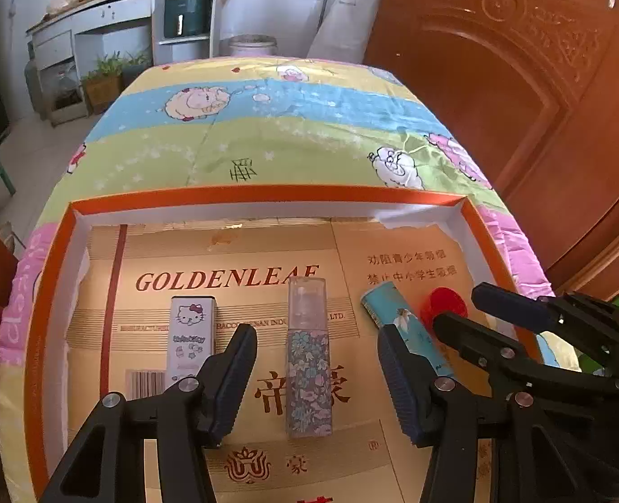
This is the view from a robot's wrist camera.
(1) Give me the depth of the surface at (528, 273). Round it.
Solution: 21 cm
(2) Seen from the camera, which is farther off, the surface at (375, 219) or the surface at (472, 150)?
Solution: The surface at (472, 150)
(3) In this photo, does the surface at (492, 175) lie less than 30 cm from the point the shot was taken from? Answer yes or no.
Solution: No
(4) i need the depth for the surface at (314, 25)
Round it.
Solution: 142 cm
(5) Of the two, the surface at (405, 483) and the surface at (394, 81), which one is farther back?
Solution: The surface at (394, 81)
(6) Please compute the straight-line distance between the surface at (314, 25) and the surface at (405, 483). Round it.
Solution: 212 cm
